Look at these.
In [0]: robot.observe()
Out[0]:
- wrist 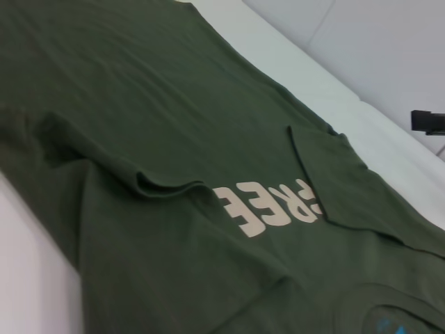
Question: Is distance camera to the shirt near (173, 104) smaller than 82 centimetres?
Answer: yes

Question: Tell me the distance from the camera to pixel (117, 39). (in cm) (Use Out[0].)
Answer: 49.9

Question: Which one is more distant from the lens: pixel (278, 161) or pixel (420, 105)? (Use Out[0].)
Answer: pixel (420, 105)

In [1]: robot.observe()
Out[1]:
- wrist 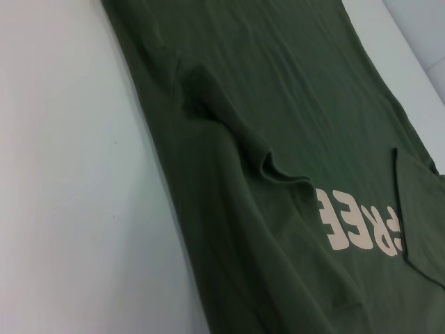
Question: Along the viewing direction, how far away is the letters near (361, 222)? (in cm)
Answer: 37.0

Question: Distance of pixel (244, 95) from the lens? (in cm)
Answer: 35.2

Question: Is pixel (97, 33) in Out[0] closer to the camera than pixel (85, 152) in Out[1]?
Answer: no

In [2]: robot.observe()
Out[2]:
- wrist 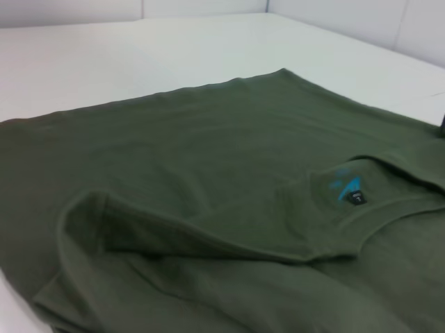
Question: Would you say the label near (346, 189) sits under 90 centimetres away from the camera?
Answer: yes

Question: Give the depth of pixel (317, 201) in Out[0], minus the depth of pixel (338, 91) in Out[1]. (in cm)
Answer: -7.6

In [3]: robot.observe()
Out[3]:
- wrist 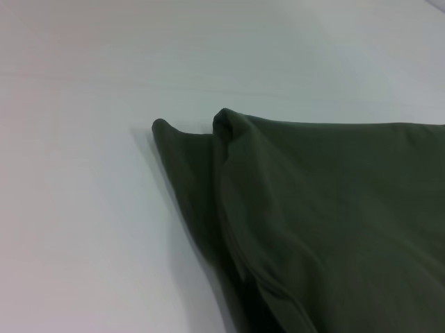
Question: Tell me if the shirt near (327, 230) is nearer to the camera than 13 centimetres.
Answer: no

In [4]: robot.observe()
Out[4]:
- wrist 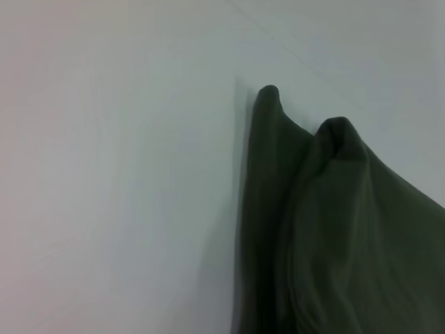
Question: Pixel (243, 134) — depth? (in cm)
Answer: 27.1

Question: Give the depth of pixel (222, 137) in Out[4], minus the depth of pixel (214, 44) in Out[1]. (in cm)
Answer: -10.4

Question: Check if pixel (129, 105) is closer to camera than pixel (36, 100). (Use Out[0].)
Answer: no

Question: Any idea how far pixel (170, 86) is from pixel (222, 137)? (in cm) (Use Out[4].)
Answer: 3.9

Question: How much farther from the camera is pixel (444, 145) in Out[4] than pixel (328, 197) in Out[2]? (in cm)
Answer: 8.1

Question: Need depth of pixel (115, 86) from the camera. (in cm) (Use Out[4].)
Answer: 22.5

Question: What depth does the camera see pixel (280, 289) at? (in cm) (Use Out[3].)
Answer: 20.9

